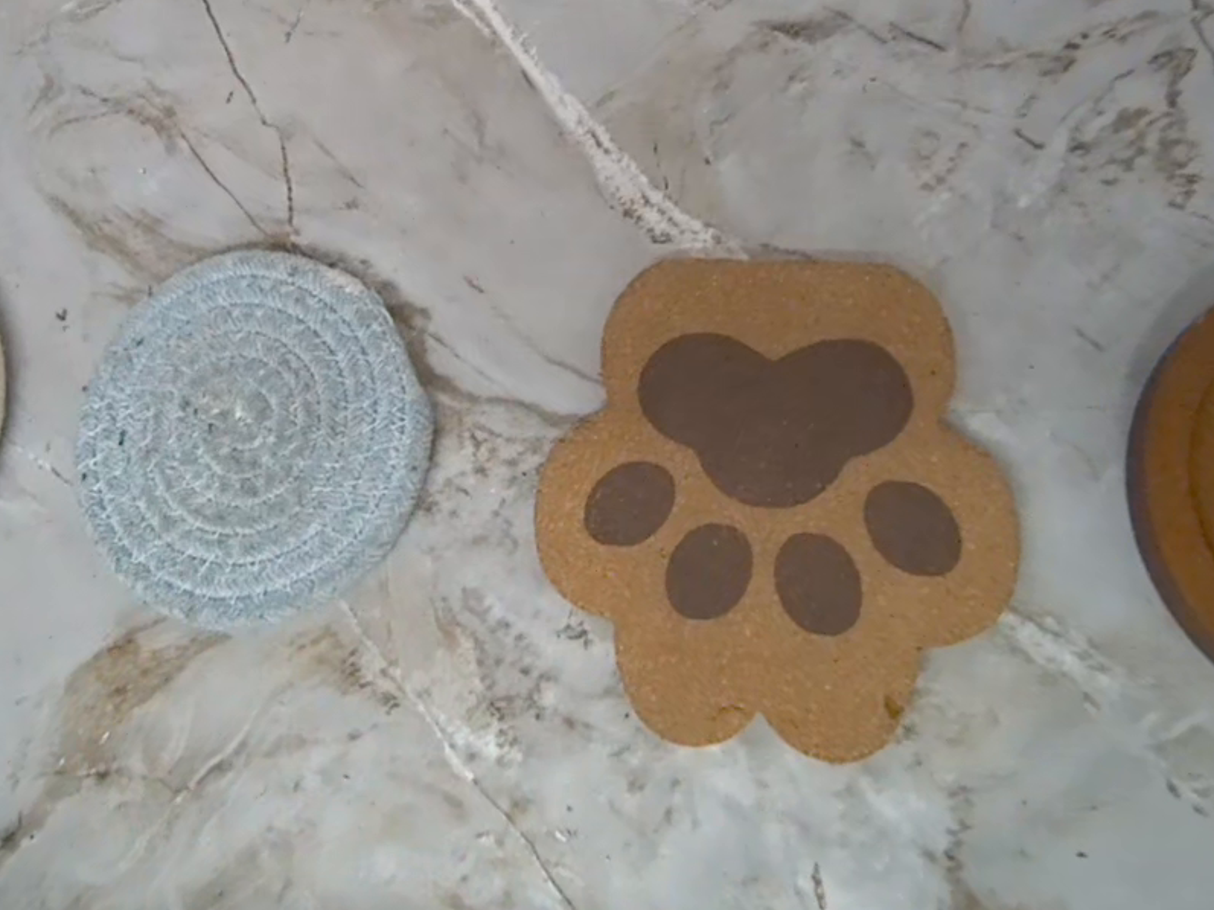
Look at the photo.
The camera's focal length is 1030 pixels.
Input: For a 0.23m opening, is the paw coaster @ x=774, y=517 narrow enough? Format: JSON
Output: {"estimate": true}
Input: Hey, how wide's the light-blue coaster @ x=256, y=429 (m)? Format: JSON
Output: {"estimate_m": 0.102}
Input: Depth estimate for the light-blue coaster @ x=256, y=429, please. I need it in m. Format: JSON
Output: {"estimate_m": 0.293}
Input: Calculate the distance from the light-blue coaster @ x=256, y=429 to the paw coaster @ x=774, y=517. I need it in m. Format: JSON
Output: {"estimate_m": 0.144}
